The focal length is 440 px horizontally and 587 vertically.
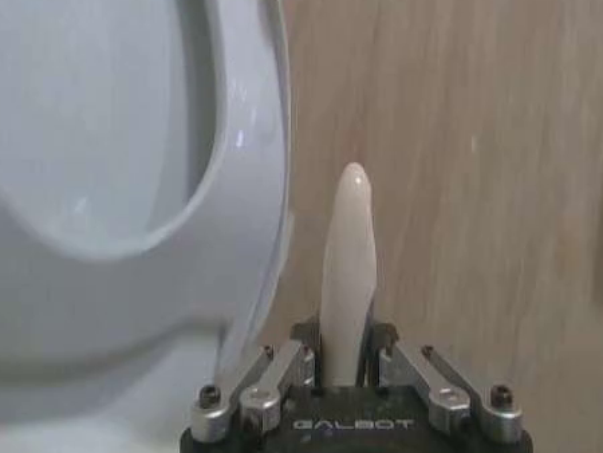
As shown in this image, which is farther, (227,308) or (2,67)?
(227,308)

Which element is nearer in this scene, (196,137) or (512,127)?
(196,137)

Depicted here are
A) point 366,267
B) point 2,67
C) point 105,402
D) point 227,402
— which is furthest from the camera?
point 105,402

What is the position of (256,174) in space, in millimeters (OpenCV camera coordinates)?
(-46, -40, 445)

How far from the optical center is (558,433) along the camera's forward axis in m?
0.54

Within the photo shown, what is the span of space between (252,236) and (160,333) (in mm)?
112

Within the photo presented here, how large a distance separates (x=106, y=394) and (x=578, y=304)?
0.55 m

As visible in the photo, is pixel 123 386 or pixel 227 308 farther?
pixel 227 308

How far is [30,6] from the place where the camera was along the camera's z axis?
344 millimetres

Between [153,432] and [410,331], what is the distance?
41.3 cm

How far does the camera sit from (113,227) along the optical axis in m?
0.39

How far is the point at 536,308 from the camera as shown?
0.58 m

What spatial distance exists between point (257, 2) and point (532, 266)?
44.7 centimetres

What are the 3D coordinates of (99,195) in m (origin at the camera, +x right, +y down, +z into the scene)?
(-0.176, -0.021, 0.386)

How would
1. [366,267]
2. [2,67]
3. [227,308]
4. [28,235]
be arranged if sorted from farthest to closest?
[227,308]
[2,67]
[28,235]
[366,267]

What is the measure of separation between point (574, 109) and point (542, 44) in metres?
0.09

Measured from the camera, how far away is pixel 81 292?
12.77 inches

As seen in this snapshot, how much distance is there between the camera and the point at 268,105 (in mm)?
465

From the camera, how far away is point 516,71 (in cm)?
63.4

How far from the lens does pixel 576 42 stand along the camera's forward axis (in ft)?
1.92

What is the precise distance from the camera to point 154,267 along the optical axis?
0.37m

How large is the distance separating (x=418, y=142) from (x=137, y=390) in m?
0.52

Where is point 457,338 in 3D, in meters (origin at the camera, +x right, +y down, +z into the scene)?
(0.231, 0.124, 0.636)
